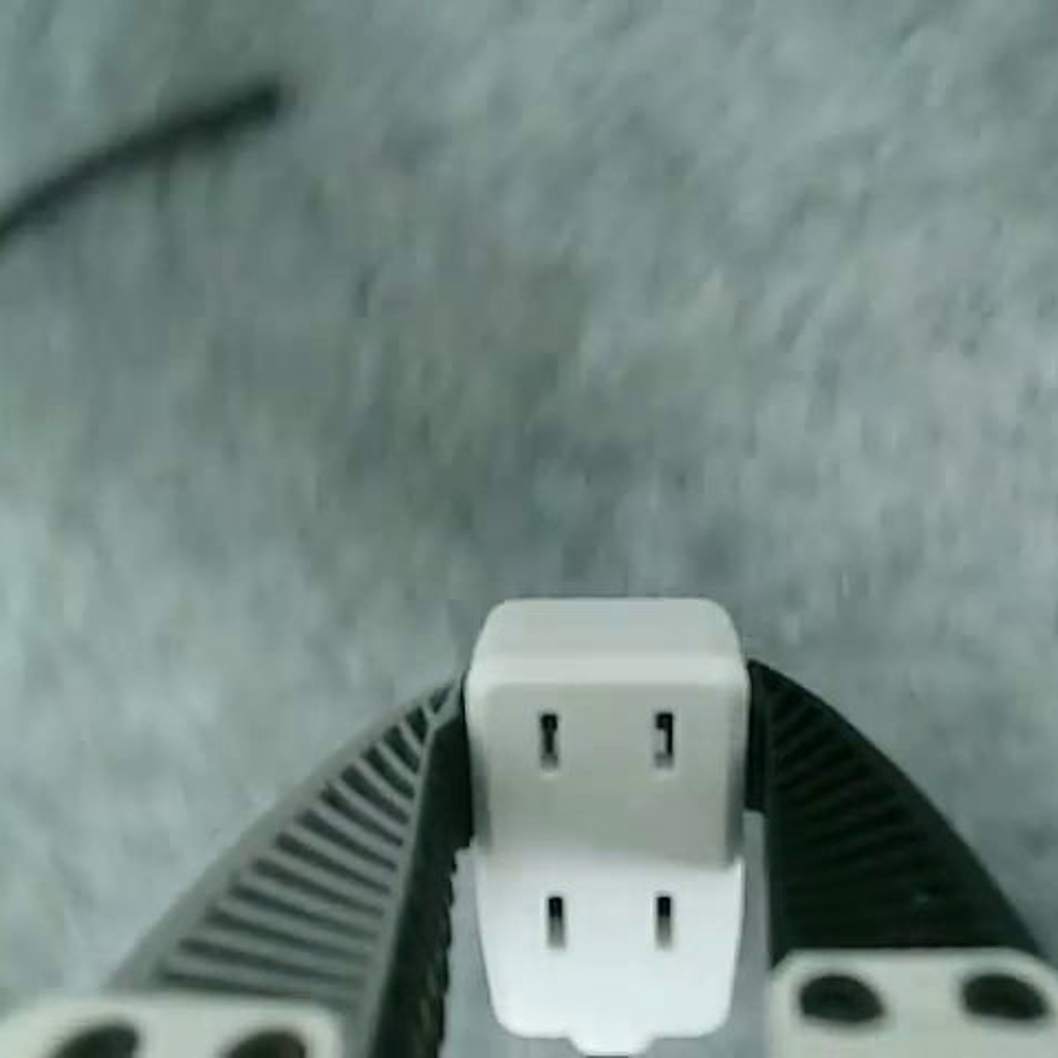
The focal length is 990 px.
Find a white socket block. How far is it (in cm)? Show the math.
Position in the image: (607, 704)
Edges: (477, 826), (741, 826)
Span in pixels = 741 − 477 = 264 px
Real span ≈ 3.0 cm
Distance = focal length × real span ÷ span in pixels = 990 × 3.0 ÷ 264 = 11.2 cm
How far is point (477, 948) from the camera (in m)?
0.186
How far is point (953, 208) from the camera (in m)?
0.144
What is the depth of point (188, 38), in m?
0.145
